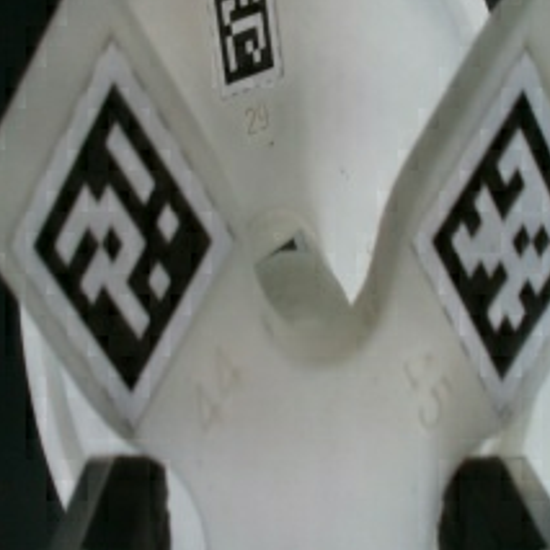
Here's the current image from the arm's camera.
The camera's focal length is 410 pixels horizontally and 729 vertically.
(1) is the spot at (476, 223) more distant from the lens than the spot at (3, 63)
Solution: No.
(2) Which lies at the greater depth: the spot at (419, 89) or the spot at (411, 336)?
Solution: The farther one is the spot at (419, 89).
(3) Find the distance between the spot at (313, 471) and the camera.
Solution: Roughly 72 mm.
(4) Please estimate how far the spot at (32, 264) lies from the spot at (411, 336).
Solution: Approximately 59 mm.
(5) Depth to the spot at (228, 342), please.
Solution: Maybe 66 mm.
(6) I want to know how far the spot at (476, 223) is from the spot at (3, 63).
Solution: 172 mm
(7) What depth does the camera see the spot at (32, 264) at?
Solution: The spot at (32, 264) sits about 62 mm away.
